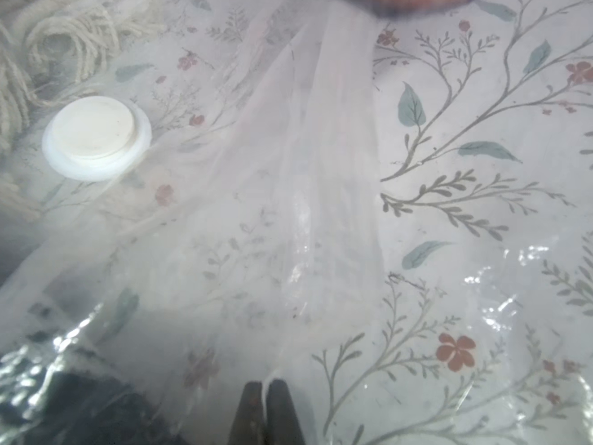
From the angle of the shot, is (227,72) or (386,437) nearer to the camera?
(386,437)

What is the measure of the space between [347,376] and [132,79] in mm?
220

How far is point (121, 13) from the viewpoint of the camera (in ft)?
0.790

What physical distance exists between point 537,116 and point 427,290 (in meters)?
0.107

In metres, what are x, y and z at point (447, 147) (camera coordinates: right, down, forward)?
(0.076, -0.036, 0.160)

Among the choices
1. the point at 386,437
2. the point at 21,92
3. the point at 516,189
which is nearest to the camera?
the point at 386,437

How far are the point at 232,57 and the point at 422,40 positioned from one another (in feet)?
0.404

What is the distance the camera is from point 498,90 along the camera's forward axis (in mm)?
172

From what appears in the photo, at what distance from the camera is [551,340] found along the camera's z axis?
0.393 ft

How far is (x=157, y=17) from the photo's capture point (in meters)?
0.235

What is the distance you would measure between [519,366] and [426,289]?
0.038 meters

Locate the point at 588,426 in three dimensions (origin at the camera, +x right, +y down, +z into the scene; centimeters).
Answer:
(9.7, 6.4, 10.8)

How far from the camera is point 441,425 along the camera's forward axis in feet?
0.362

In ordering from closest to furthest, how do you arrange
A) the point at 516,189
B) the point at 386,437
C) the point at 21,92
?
the point at 386,437 → the point at 516,189 → the point at 21,92

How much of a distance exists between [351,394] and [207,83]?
0.186 meters

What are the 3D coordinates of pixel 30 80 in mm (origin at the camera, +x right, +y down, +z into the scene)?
(-175, -88, 186)

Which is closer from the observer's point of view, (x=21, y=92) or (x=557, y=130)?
(x=557, y=130)

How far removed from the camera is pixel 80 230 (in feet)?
0.499

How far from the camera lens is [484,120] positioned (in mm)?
165

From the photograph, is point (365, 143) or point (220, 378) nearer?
point (220, 378)

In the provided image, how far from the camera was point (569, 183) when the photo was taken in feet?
0.478

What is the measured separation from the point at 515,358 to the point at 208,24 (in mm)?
261

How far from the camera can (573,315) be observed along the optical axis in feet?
0.403
